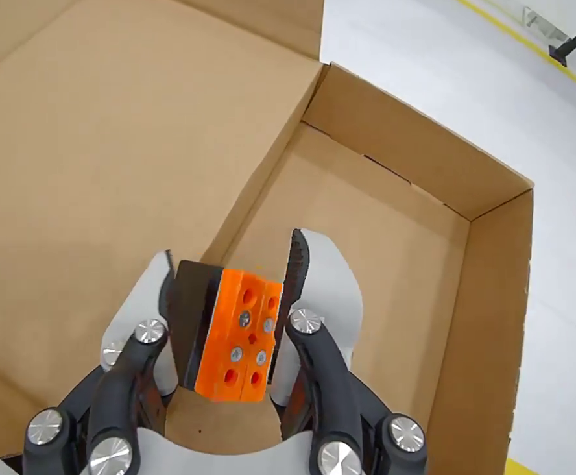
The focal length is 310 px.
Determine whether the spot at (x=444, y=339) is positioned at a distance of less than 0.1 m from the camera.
No
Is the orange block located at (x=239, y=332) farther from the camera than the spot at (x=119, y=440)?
Yes
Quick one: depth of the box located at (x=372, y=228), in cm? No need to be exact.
30 cm
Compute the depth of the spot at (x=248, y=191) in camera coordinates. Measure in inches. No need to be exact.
9 in
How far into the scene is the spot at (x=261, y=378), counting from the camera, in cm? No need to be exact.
14 cm
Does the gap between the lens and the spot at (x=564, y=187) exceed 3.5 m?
No
